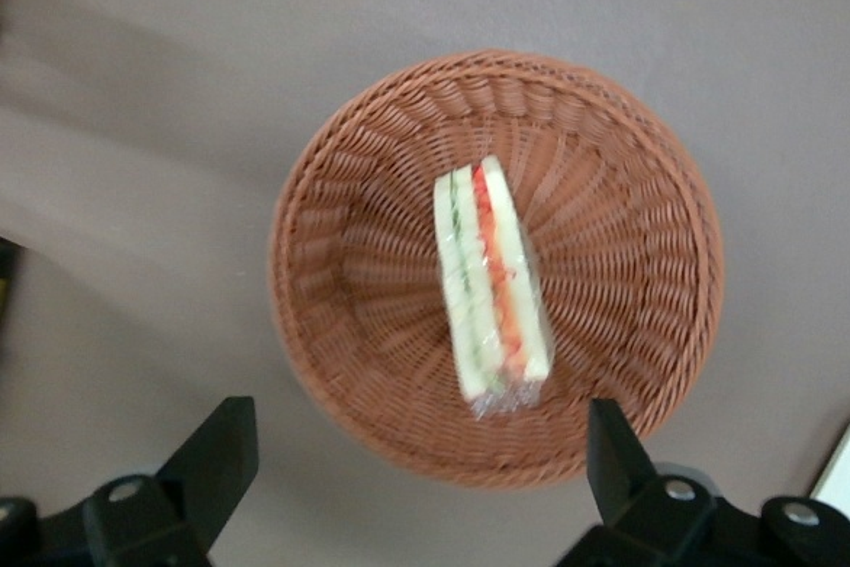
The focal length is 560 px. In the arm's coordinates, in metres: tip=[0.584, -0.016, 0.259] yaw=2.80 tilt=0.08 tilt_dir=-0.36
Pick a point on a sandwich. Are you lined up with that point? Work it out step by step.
Sandwich: at (492, 292)
Going straight down, the gripper lands at: (468, 271)
Gap right in the picture ≈ 0.014 m
Gap up in the picture ≈ -0.009 m
Picture right, in the arm's axes = (cos(yaw), sin(yaw)) = (cos(2.80), sin(2.80)) = (-0.942, 0.335)
Picture up, in the arm's axes = (-sin(yaw), cos(yaw)) = (-0.335, -0.942)
Move = gap right * picture right + gap up * picture up = 0.014 * (-0.942, 0.335) + (-0.009) * (-0.335, -0.942) = (-0.010, 0.013) m
New position = tip + move = (0.584, -0.016) + (-0.010, 0.013) = (0.574, -0.003) m
Length of the move = sqrt((-0.010)^2 + 0.013^2) = 0.016 m
Lined up (within 0.02 m)? 0.016 < 0.02, so yes
